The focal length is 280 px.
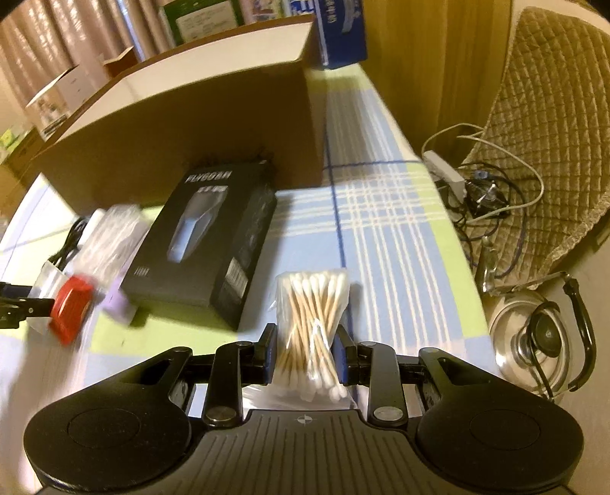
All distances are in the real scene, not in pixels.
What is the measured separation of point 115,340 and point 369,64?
69.7cm

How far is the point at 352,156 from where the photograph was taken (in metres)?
0.268

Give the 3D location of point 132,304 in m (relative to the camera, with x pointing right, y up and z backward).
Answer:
(-0.134, -0.032, -0.192)

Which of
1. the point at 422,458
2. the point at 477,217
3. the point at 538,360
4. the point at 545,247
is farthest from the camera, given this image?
the point at 477,217

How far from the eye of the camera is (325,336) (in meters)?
0.130

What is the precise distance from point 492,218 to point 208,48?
680mm

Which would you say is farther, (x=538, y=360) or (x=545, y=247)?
(x=545, y=247)

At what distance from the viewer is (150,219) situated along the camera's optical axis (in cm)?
27.2

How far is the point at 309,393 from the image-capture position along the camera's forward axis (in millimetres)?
117

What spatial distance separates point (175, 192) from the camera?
21.7 centimetres

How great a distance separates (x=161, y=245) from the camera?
0.599ft

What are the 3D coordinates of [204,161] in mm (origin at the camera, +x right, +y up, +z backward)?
(-87, 89, -227)

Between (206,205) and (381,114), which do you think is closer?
(206,205)

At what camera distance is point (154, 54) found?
0.995 metres

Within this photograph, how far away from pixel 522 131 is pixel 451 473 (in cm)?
71.8

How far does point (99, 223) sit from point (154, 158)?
105 mm

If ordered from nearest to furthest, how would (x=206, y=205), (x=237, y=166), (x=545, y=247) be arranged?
(x=206, y=205) < (x=237, y=166) < (x=545, y=247)

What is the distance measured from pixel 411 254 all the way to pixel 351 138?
0.157 metres

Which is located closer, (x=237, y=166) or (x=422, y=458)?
(x=422, y=458)

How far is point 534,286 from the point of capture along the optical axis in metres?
0.478

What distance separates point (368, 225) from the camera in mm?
219

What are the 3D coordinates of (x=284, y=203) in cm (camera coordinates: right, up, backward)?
(-1.7, 5.3, -24.7)

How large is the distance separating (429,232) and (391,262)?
4.3cm
